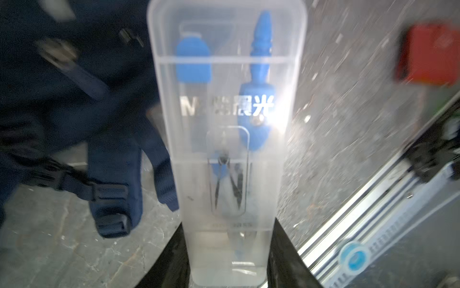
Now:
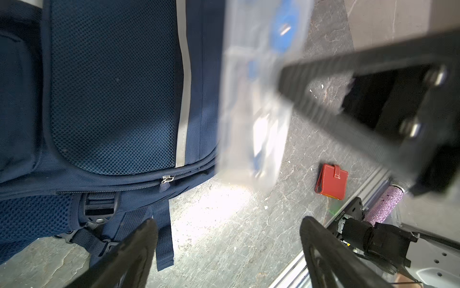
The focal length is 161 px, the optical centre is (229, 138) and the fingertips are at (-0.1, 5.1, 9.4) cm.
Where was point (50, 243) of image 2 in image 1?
[44, 193]
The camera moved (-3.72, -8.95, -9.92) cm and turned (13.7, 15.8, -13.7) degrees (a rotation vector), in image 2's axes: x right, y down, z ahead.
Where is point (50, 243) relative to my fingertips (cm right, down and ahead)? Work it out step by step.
Same point in image 1: (44, 193)
Lens distortion: small
Without the rotation = (44, 193) rotated by (-13.7, -15.8, 13.7) degrees = (-177, 200)
Parallax in x = -177 - 50 = -227 px
Pixels from centre = -177 - 229 = -406 px
Depth = (focal length × move right - pixels from centre × move ahead) / parallax = (161 × (-3.72) - (-406) × (-9.92)) / (-227) = (-598.92 - 4027.52) / (-227) = -4626.44 / (-227) = 20.4 cm
Right of the camera ≈ -22.7 cm
Down from the camera ≈ 12.5 cm
Offset = (right, down, depth) - fingertips = (-22.7, 12.5, 20.4) - (-0.1, 5.1, 9.4) = (-22.6, 7.4, 11.0) cm
If I closed now, would that point be between the fingertips? no
